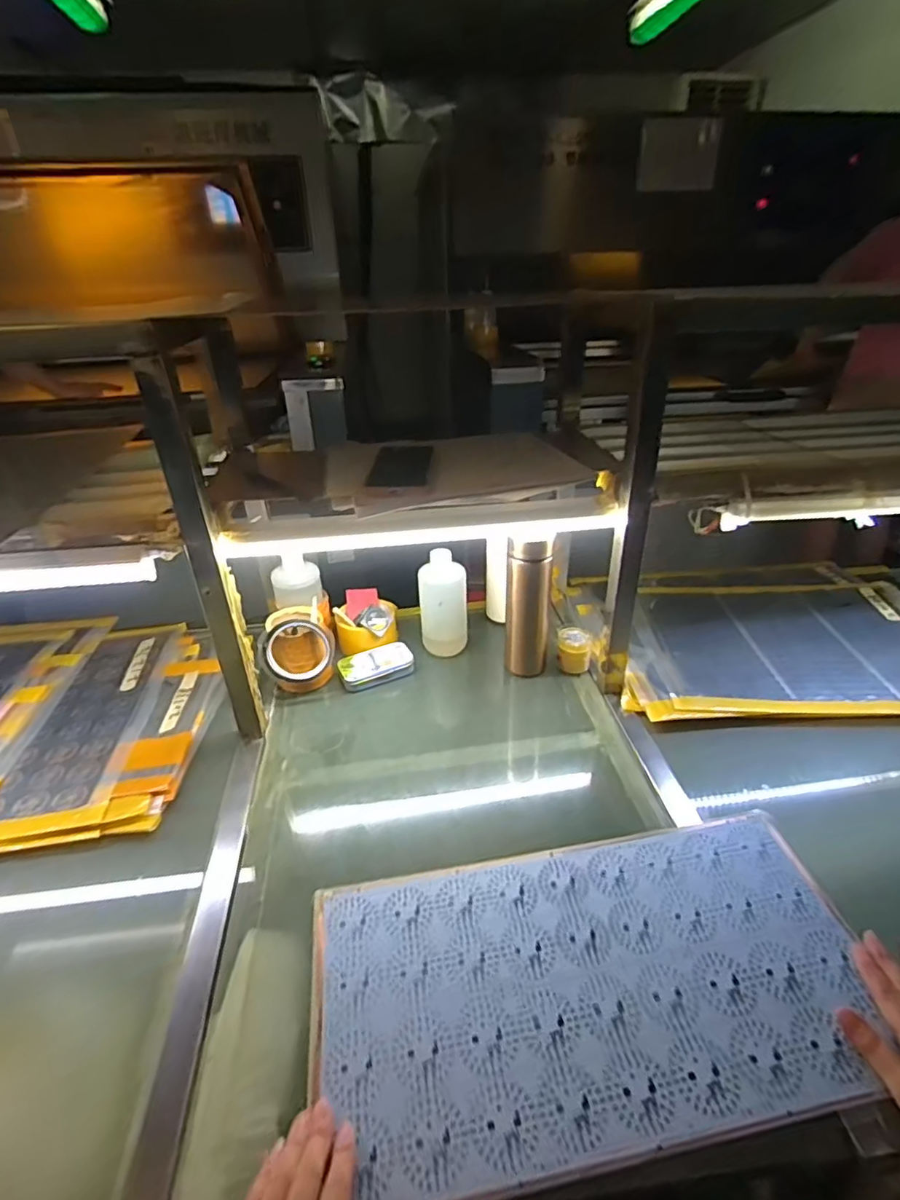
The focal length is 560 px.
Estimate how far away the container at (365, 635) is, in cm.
91.1
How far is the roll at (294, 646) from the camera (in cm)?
80.8
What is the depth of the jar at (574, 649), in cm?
85.4
